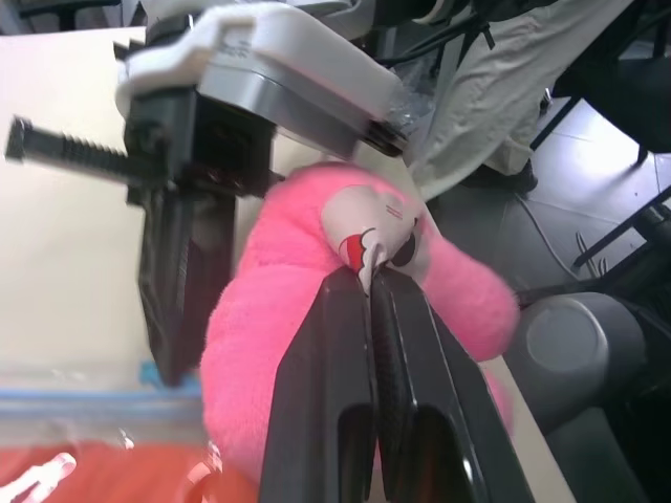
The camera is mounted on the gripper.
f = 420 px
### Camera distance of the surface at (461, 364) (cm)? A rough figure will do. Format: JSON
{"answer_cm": 7}

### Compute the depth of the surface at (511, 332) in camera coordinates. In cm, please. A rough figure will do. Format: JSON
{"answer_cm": 12}

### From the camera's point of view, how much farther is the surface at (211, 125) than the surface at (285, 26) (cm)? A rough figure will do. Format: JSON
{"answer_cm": 2}

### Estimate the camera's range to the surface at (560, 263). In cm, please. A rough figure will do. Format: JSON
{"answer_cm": 110}

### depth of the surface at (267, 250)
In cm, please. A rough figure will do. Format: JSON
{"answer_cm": 11}

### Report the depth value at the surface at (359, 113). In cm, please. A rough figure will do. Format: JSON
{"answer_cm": 12}

